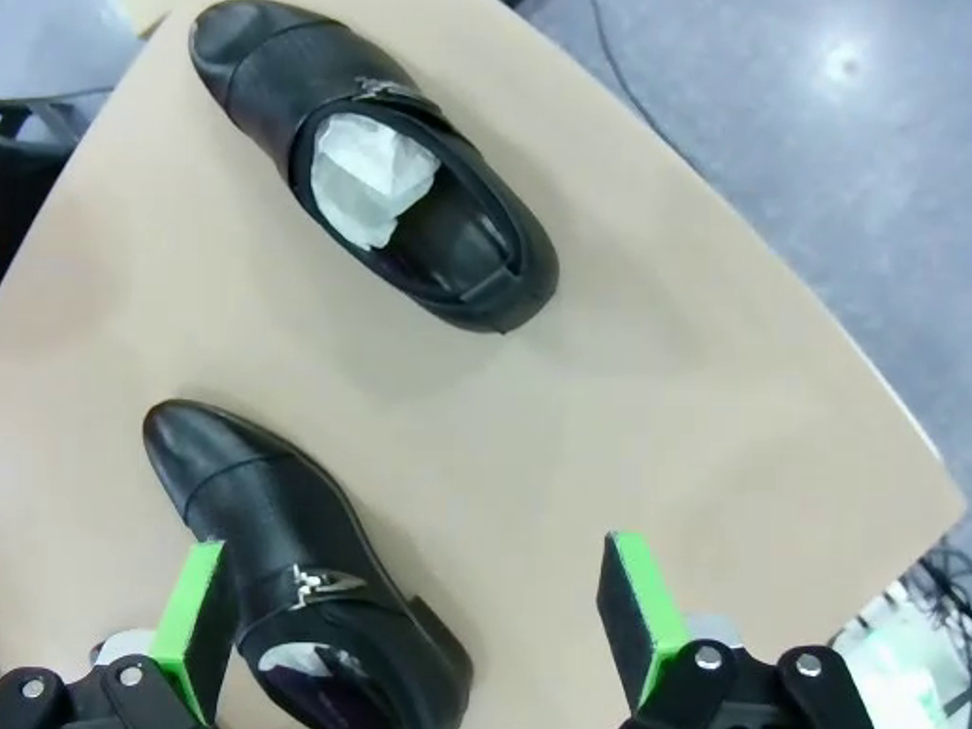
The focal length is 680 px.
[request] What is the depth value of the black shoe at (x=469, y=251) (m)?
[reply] 0.326 m
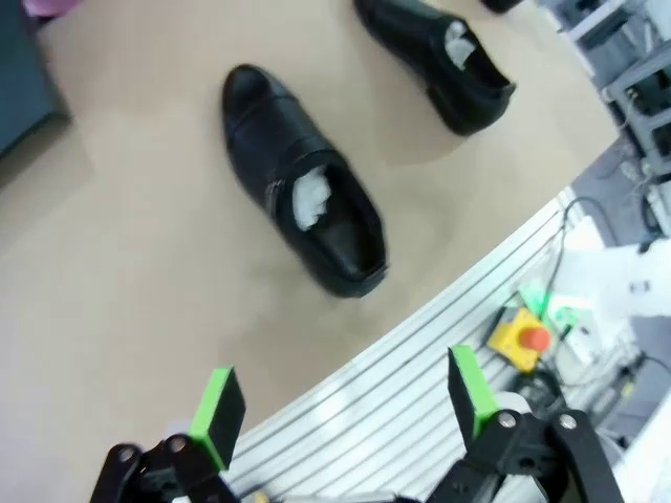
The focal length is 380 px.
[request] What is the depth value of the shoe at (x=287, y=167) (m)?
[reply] 0.311 m
